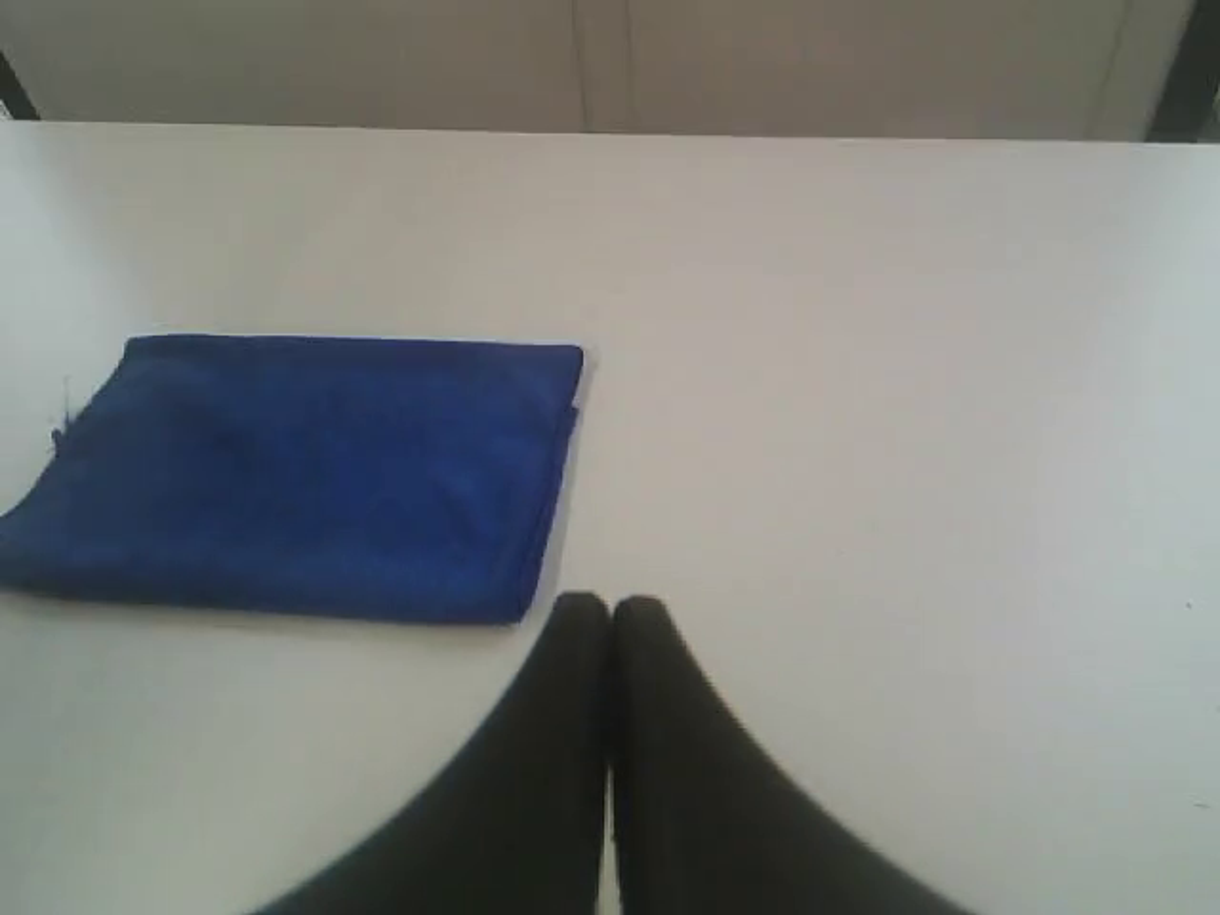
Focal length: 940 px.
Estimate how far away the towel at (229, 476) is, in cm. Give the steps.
Actual span ≈ 30.6 cm
Endpoints: (44, 470), (566, 487)
Apparent span = sqrt((566 - 44)^2 + (487 - 470)^2) = 522 px
Depth = focal length * actual span / apparent span = 940 * 30.6 / 522 = 55.1 cm
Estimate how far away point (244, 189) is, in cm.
75.2
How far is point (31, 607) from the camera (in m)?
0.490
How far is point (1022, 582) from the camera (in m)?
0.446
